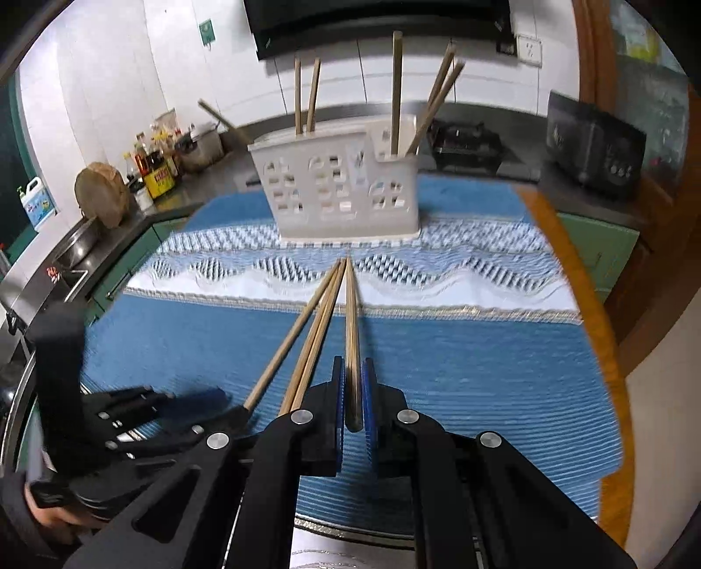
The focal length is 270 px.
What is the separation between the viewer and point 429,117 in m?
0.203

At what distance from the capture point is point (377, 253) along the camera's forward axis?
0.314 m

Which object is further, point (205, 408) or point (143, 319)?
point (143, 319)

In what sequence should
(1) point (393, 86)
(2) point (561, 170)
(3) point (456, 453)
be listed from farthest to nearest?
(2) point (561, 170) > (1) point (393, 86) > (3) point (456, 453)

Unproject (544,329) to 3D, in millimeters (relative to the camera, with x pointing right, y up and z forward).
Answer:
(183, -29, 204)

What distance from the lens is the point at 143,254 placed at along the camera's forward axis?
2.452 feet

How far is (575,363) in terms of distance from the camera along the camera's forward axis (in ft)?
0.568

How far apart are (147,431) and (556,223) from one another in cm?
61.5

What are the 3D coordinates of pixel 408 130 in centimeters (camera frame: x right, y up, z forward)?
(6.9, 19.3, 26.2)

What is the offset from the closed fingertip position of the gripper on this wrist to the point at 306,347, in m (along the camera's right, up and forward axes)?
(-0.038, -0.007, 0.104)

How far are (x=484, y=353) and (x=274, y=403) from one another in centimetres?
18.1

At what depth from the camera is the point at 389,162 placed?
0.842 ft

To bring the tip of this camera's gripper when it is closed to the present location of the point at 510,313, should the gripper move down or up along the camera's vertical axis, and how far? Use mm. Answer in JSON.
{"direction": "up", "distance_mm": 22}

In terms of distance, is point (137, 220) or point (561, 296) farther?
point (137, 220)

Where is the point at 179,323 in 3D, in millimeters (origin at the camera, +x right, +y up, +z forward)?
(-212, -32, 288)

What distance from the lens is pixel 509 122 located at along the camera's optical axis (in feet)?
2.288

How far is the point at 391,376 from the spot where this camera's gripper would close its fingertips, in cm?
8.9

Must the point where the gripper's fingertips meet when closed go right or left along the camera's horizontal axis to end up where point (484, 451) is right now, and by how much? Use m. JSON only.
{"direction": "right", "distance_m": 0.037}

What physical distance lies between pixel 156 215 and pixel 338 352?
2.915 feet

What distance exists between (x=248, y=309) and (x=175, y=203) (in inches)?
28.22

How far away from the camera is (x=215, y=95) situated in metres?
0.835

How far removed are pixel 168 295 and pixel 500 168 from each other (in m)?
0.731

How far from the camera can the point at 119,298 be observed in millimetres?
357

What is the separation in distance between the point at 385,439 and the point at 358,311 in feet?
0.621

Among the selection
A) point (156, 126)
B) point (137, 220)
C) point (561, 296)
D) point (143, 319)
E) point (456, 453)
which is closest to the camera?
point (456, 453)

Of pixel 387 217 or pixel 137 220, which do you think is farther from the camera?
pixel 137 220

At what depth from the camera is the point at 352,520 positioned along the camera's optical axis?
0.137 m
